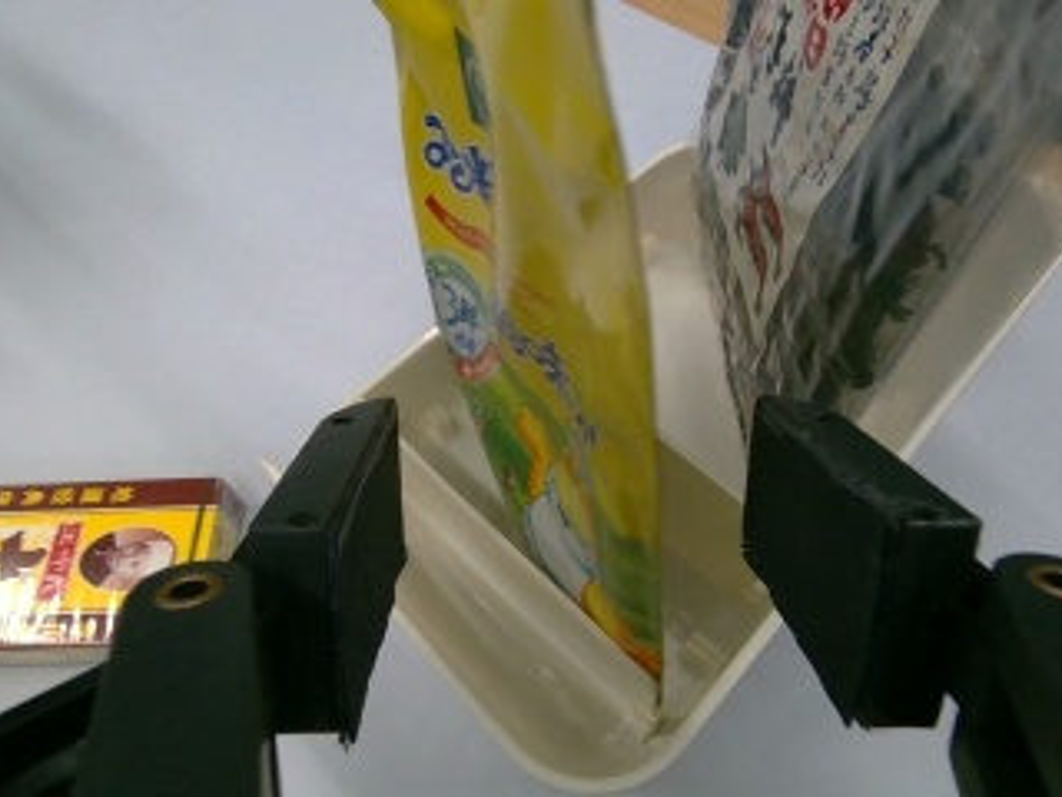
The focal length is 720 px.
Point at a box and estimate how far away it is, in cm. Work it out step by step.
Pixel: (4, 566)
Opposite edges: (28, 487), (34, 662)
Apparent size = √((34 − 28)² + (662 − 487)²) = 175 px
True size ≈ 6.2 cm
Distance = focal length × true size / apparent size = 720 × 6.2 / 175 = 25.5 cm
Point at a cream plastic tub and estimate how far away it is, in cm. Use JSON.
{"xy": [559, 695], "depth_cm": 23.3}
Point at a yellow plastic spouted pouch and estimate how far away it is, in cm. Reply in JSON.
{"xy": [522, 197], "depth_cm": 12.1}
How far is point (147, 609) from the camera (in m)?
0.064
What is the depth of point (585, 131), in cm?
10.4
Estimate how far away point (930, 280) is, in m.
0.129
